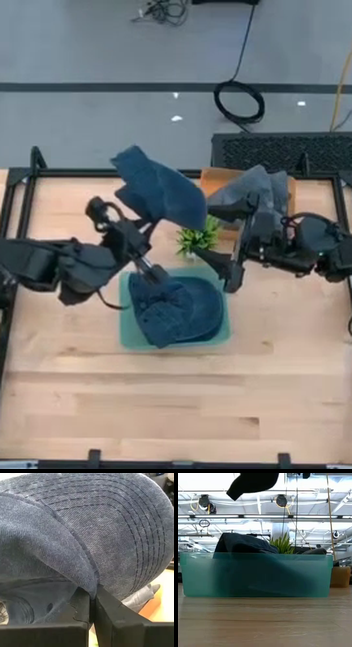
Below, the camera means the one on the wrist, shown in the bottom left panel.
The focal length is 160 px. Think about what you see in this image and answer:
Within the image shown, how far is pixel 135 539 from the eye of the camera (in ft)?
0.378

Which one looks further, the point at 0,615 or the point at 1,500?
the point at 0,615

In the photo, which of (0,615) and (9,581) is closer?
(9,581)

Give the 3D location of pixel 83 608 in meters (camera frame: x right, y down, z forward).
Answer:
(-0.002, 0.022, 0.069)

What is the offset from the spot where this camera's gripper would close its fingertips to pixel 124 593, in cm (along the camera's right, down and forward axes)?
(2.9, 0.7, 1.7)

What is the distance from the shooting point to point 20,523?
0.278 feet

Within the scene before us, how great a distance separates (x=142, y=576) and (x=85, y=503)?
0.241ft

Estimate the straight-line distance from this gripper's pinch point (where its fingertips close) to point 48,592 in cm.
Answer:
2.8

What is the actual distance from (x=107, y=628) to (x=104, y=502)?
0.077 metres

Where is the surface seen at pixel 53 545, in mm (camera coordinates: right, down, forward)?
(-19, -8, 85)

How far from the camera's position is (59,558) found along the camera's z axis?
0.085m

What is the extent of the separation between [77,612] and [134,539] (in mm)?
72

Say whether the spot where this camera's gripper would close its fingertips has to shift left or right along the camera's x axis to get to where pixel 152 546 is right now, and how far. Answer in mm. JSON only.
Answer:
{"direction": "right", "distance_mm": 49}

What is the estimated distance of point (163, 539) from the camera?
12.6 centimetres

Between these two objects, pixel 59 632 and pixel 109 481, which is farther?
pixel 109 481

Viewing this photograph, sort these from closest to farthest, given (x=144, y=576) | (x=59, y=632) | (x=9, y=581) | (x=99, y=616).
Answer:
(x=59, y=632)
(x=99, y=616)
(x=9, y=581)
(x=144, y=576)

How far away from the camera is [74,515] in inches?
3.80

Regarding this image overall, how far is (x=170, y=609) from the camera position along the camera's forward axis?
48.4cm

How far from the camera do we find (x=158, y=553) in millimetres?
128

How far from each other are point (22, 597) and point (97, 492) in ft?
0.310

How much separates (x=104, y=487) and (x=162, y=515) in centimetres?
4.9

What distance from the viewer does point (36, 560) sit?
0.092m

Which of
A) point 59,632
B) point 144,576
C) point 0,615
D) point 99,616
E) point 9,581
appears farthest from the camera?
point 0,615

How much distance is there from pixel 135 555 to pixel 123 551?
1.3 cm

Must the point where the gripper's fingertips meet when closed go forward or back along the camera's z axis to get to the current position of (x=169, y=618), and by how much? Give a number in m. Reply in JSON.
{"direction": "forward", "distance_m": 0.350}

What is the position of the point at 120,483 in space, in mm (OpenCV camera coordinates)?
(23, -54, 111)

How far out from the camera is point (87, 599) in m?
0.079
